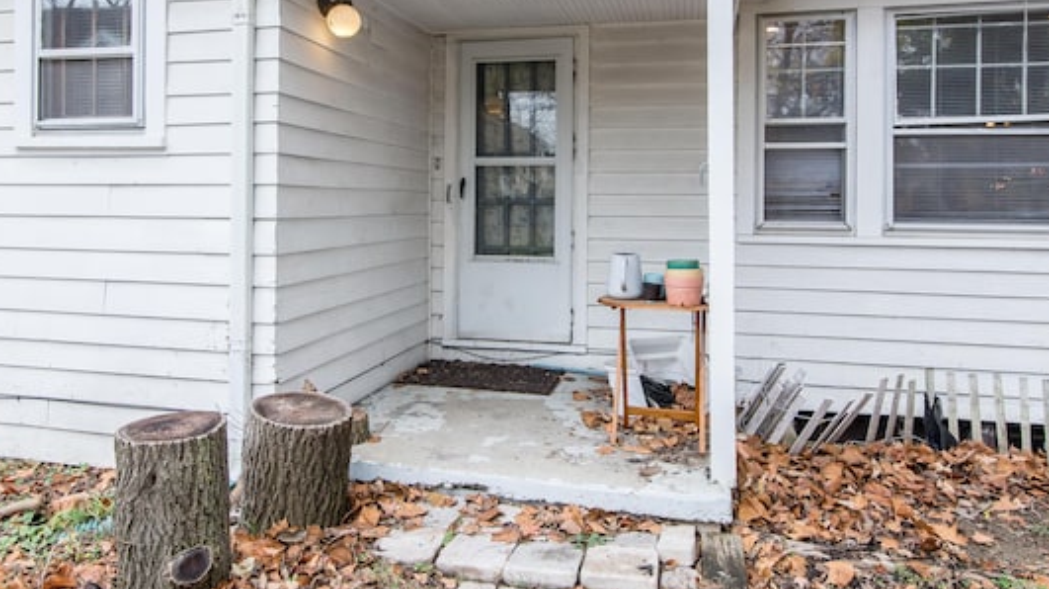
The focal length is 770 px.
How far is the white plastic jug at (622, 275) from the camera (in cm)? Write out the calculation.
Edges: (624, 252), (624, 299)
Real size ≈ 22.8 cm
Size in the image = 299 − 252 = 47 px
Distance = focal length × real size / size in the image = 770 × 22.8 / 47 = 373.5 cm
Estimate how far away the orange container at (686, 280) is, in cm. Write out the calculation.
Edges: (683, 259), (683, 307)
Real size ≈ 21.9 cm
Size in the image = 307 − 259 = 48 px
Distance = focal length × real size / size in the image = 770 × 21.9 / 48 = 351.3 cm
